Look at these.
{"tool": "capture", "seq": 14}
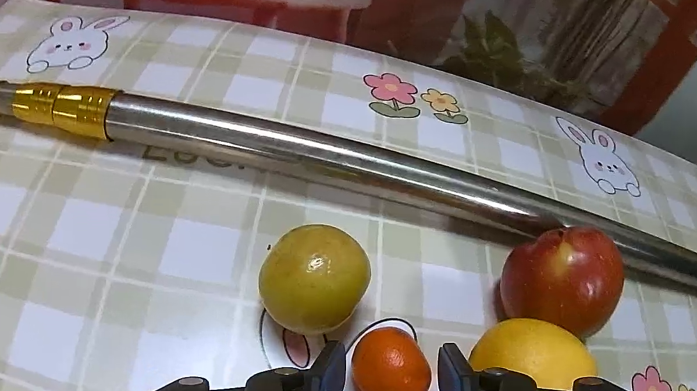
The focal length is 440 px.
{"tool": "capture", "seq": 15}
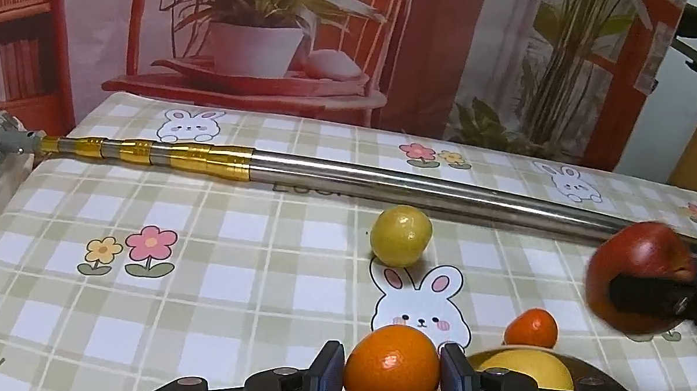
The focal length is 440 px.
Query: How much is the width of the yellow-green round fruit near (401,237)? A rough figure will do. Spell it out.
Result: Four centimetres
